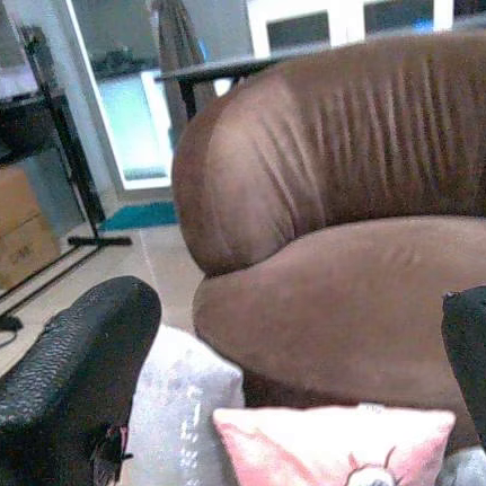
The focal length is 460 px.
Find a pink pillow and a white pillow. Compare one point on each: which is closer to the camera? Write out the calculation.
Pink pillow: at (342, 473), depth ≈ 53.9 cm
White pillow: at (180, 429), depth ≈ 64.9 cm
Depths: 53.9 < 64.9
Answer: pink pillow
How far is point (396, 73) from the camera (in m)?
0.963
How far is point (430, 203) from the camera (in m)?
0.983
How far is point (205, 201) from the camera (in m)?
0.847
